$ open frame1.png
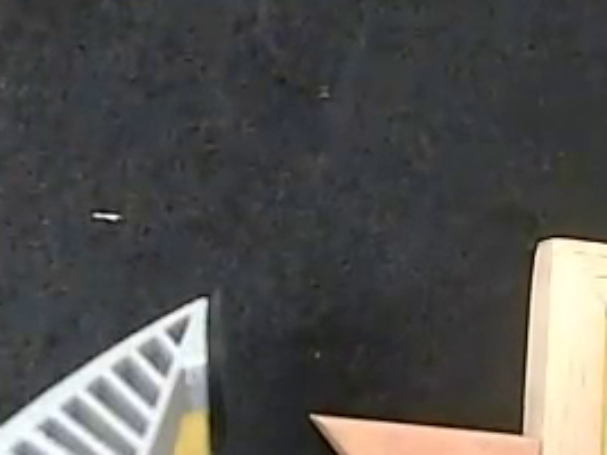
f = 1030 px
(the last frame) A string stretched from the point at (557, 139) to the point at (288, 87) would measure 1.8 inches.
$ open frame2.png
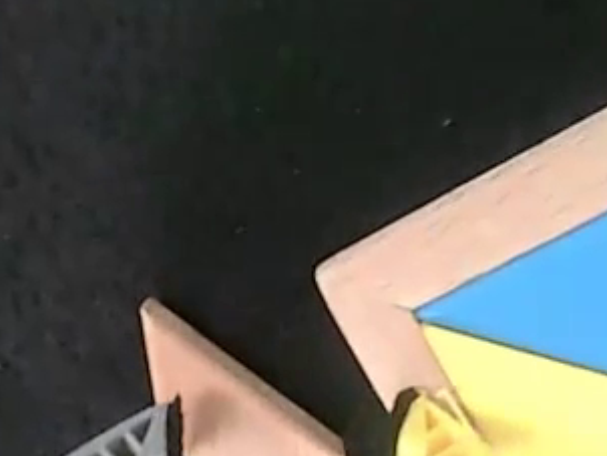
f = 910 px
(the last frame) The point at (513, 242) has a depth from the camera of 4.8 inches.
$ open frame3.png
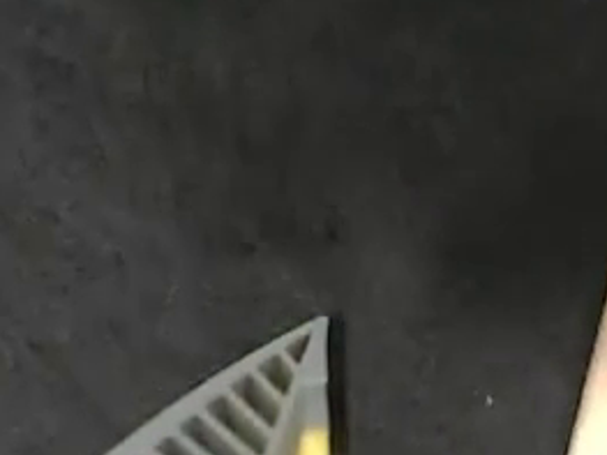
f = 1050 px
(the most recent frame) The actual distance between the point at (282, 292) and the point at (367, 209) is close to 0.6 inches.
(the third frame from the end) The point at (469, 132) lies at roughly 6.8 inches from the camera.
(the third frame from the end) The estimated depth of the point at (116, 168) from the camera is 6.3 inches.
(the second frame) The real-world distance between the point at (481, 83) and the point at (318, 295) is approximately 1.4 inches.
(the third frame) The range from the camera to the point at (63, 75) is 5.2 inches.
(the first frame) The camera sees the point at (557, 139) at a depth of 6.9 inches.
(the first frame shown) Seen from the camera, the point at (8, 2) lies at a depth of 6.4 inches.
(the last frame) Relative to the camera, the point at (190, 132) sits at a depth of 5.0 inches.
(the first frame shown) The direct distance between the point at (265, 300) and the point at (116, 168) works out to 1.2 inches.
